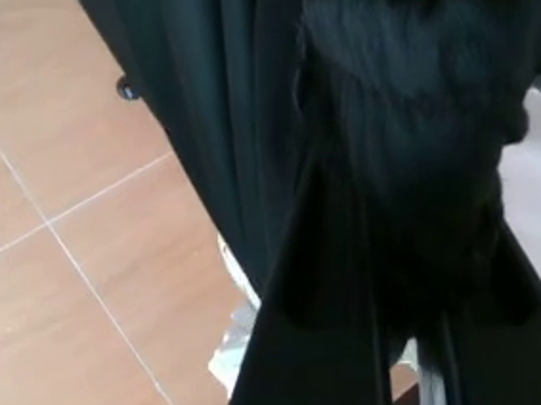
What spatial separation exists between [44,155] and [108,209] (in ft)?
0.500

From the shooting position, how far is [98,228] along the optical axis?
1187 mm

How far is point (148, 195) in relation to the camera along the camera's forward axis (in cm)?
120.8

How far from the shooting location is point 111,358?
1.284m

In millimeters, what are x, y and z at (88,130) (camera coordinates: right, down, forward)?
(-316, -128, 1114)

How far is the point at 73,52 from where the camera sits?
1055 mm

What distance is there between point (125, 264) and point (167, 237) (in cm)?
9.3

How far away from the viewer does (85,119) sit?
1.106 metres

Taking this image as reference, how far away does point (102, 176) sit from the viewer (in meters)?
1.157

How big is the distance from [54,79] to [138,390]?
0.665m

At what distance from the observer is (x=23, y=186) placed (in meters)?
1.102

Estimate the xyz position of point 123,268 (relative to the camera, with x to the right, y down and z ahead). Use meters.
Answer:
(-0.279, 0.125, 1.235)

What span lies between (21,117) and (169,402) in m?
0.684

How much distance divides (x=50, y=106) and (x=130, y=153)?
0.164 meters

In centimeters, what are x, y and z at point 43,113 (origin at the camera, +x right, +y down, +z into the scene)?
(-38.0, -15.2, 107.1)

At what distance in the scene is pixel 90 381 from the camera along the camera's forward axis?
4.194ft

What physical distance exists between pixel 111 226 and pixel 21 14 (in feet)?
1.342

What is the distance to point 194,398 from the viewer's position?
140.9 centimetres
